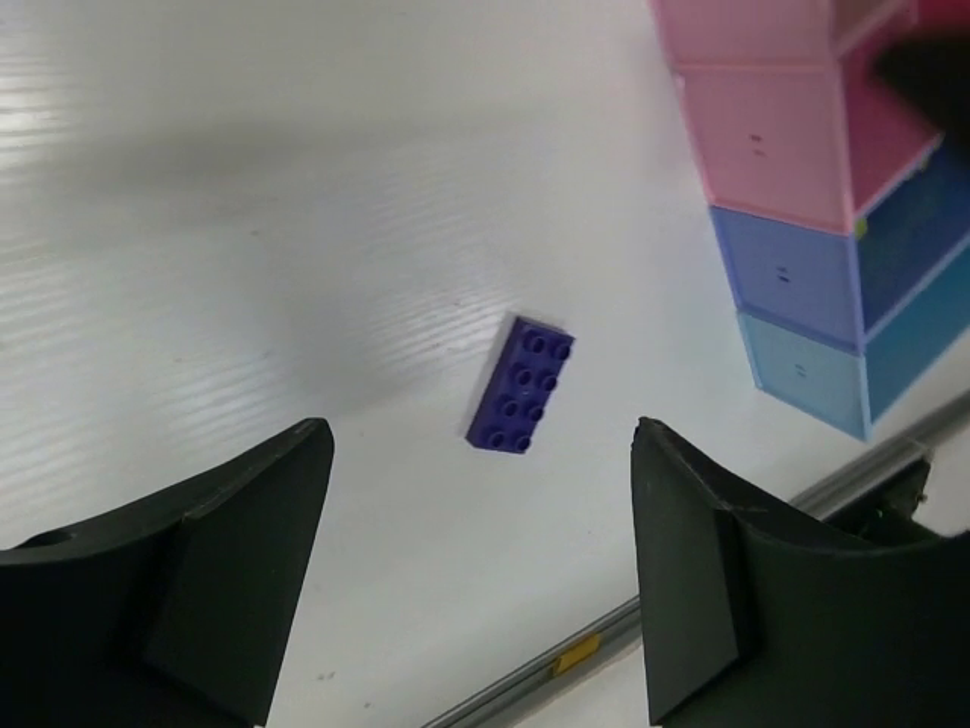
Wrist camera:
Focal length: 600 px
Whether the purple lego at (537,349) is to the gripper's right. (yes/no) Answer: yes
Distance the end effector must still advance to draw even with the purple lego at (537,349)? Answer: 10 cm more.
